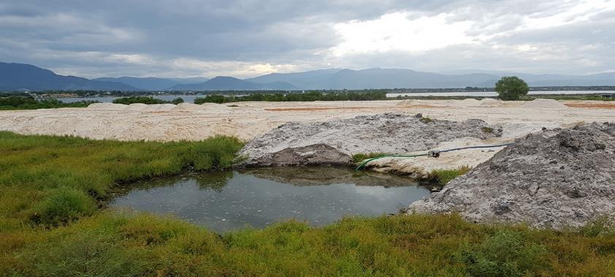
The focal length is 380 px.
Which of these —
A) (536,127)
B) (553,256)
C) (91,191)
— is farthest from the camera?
(536,127)

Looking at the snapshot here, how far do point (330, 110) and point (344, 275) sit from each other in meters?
28.6

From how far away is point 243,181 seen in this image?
13.6m

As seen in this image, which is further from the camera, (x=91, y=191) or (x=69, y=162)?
(x=69, y=162)

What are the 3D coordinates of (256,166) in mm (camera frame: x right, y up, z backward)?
(-2163, -1166, -15852)

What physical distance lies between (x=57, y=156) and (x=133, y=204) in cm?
655

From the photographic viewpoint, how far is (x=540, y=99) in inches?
1470

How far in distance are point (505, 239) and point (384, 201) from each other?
5415 mm

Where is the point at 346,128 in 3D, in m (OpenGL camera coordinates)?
(1.91, 0.46, -18.41)

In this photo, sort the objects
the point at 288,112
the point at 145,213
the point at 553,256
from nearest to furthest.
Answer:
the point at 553,256 < the point at 145,213 < the point at 288,112

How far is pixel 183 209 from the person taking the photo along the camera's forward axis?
1046 cm

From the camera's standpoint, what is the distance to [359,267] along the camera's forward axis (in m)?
5.89

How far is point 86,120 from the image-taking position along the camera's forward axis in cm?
2700

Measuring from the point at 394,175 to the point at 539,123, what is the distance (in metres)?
10.8

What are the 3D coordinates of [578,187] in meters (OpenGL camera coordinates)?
(5.71, -1.03, -7.95)

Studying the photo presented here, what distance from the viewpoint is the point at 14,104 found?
44.2m

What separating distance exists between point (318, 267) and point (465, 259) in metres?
2.36

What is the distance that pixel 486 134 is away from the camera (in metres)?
18.5

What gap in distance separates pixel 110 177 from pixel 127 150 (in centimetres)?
349

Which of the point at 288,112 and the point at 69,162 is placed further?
the point at 288,112

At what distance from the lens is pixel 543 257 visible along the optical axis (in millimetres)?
5801

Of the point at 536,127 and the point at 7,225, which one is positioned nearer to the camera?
the point at 7,225

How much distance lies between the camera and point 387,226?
7.79 m
